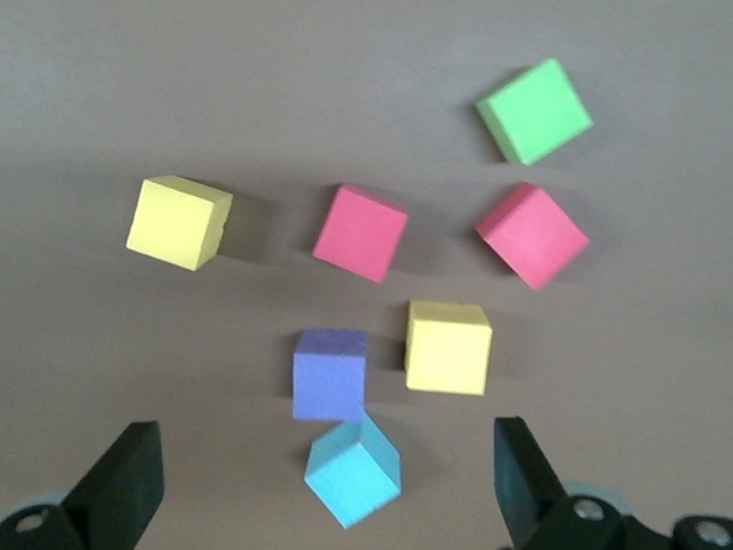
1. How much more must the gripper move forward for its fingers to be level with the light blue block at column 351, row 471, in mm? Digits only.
297
